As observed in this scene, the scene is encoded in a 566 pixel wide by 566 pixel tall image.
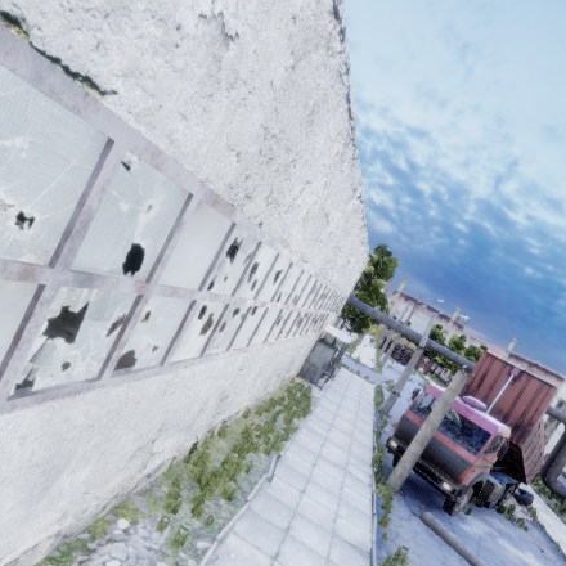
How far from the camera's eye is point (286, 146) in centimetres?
589

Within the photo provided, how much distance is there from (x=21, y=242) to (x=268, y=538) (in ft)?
31.1

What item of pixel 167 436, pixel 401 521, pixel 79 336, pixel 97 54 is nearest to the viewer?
pixel 97 54

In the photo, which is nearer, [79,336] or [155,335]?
[79,336]

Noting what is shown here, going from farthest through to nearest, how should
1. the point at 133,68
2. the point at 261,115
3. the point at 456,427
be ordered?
1. the point at 456,427
2. the point at 261,115
3. the point at 133,68

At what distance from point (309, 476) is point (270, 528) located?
3317 mm

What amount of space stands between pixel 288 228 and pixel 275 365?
24.7ft

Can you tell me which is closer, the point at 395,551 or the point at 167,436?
the point at 167,436

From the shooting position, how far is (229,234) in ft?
18.9

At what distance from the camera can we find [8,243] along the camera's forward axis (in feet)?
36.0

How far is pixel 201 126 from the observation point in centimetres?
398

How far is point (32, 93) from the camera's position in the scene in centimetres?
2279

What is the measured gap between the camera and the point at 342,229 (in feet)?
41.8

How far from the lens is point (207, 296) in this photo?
6.05 m

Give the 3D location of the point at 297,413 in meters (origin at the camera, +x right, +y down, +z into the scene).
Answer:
(0.60, 5.09, 15.45)

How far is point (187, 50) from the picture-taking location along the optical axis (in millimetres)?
3380

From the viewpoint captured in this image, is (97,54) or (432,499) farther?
(432,499)

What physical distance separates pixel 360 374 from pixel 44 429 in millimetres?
32642

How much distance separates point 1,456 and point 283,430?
9.70m

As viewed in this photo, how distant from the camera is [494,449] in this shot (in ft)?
45.4

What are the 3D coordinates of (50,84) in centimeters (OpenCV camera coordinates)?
(-131, -111, 259)

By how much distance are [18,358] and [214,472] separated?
6.24 meters

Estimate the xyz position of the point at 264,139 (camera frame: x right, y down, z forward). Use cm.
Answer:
(-20, -169, 521)
